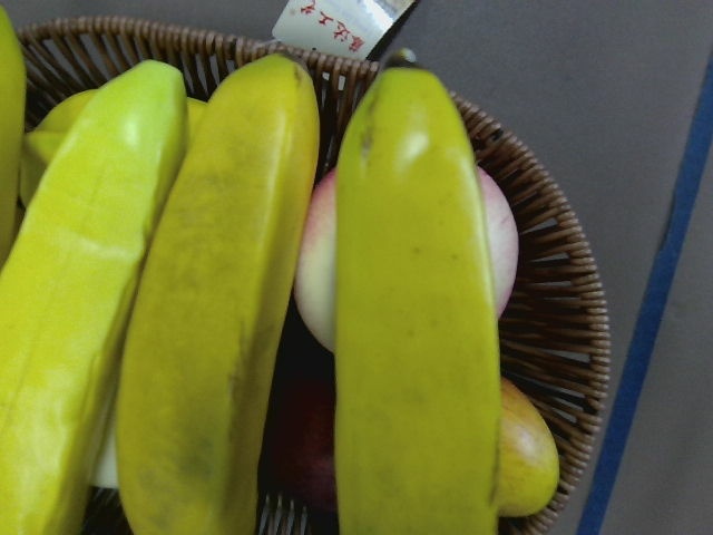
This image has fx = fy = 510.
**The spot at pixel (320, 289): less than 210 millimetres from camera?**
Yes

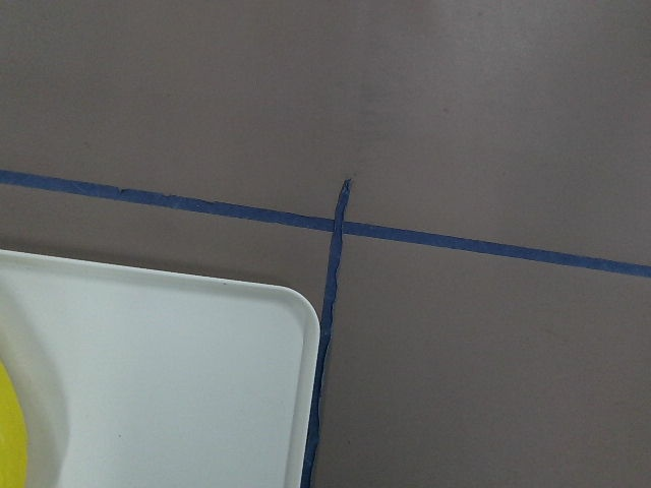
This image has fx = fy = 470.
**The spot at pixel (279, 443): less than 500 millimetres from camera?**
Yes

